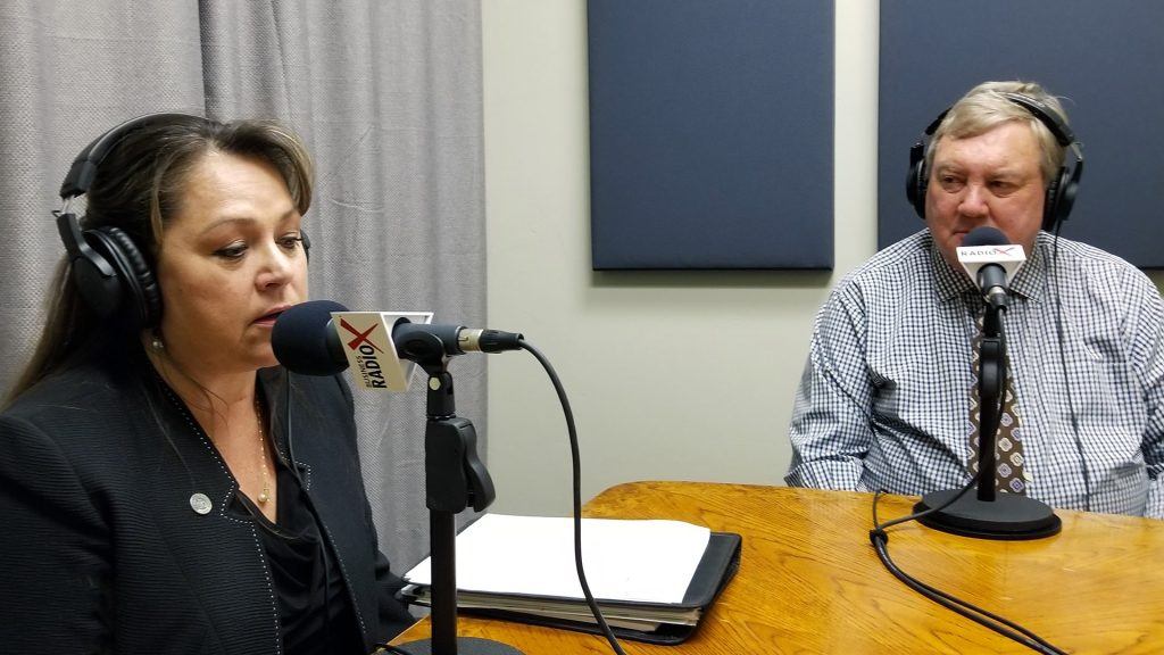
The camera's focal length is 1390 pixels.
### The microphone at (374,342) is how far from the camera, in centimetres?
About 111.0 centimetres.

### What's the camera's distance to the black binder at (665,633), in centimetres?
About 129.4 centimetres.

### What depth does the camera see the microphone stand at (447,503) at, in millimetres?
About 1138 millimetres.

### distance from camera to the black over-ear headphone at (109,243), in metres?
About 1.379 metres.

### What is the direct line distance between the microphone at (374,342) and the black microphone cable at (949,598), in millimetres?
About 631 millimetres.

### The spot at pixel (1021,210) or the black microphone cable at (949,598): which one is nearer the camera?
The black microphone cable at (949,598).

